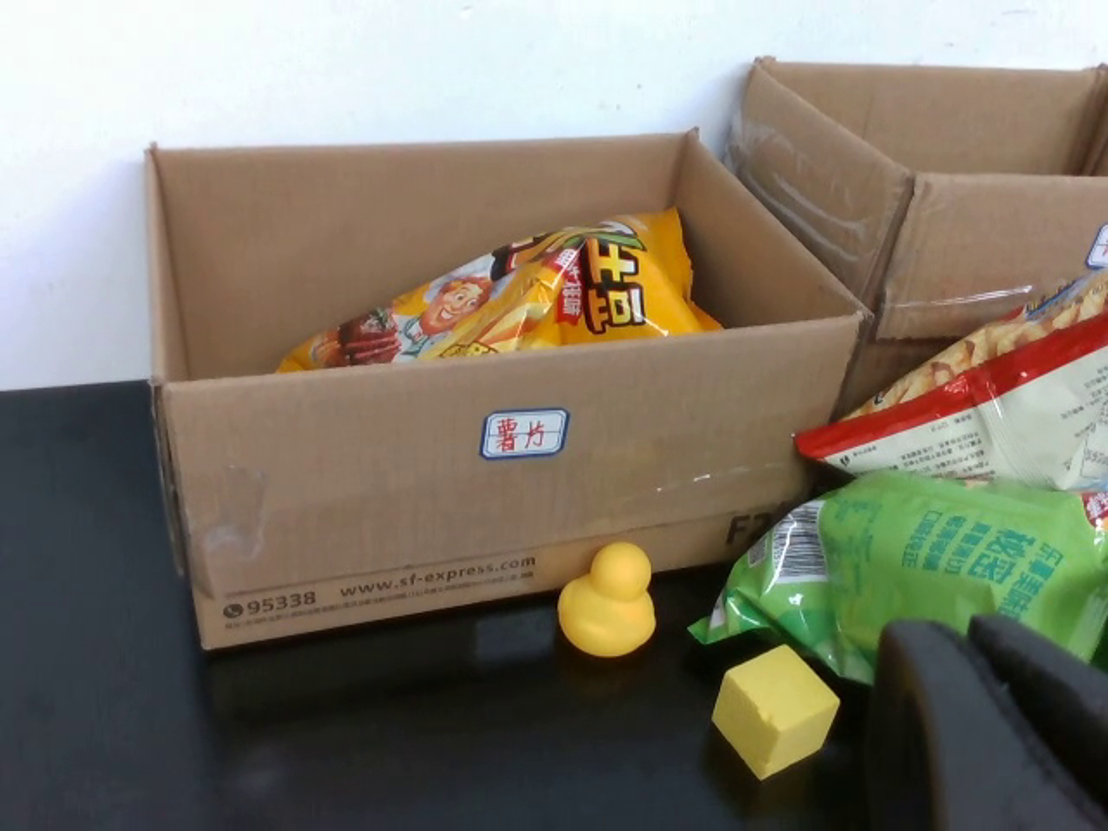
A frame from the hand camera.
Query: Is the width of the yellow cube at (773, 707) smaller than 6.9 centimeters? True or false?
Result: true
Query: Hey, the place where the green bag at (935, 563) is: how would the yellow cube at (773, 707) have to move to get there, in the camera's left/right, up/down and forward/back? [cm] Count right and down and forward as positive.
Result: 6.1, -6.6, -2.4
